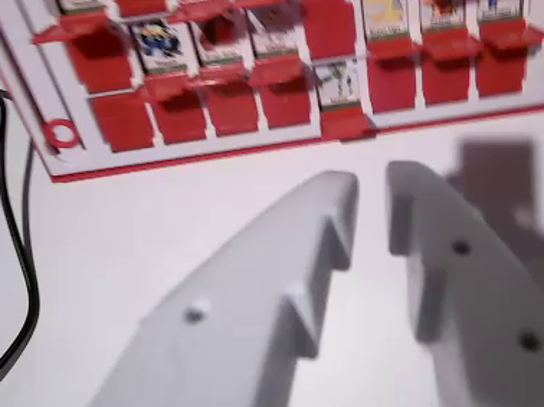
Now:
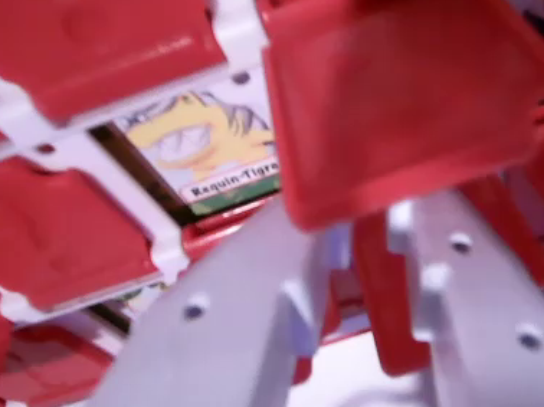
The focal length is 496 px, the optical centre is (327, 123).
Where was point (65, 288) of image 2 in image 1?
[322, 51]
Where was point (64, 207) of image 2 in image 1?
[341, 14]
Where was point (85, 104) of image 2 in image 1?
out of view
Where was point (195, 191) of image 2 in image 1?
[371, 30]
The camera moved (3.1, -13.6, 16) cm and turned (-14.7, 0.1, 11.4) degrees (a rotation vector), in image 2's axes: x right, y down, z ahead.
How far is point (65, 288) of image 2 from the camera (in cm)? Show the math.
In image 1: (322, 51)
Lens distortion: small
Without the rotation = (322, 51) rotated by (14.7, -0.1, -11.4) degrees = (292, -83)
Shift in y = -83 - 288 = -371 px
Pixels from centre = -83 - 123 = -206 px
Depth = (focal length * move down - pixels from centre * move ahead) / shift = (496 * (-13.6) - (-206) * 16) / (-371) = (-6745.6 - (-3296)) / (-371) = -3449.6 / (-371) = 9.3 cm
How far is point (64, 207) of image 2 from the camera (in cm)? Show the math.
In image 1: (341, 14)
Lens distortion: small
Without the rotation = (341, 14) rotated by (14.7, -0.1, -11.4) degrees = (304, -130)
Shift in y = -130 - 207 = -337 px
Pixels from centre = -130 - 123 = -253 px
Depth = (focal length * move down - pixels from centre * move ahead) / shift = (496 * (-13.6) - (-253) * 16) / (-337) = (-6745.6 - (-4048)) / (-337) = -2697.6 / (-337) = 8.0 cm
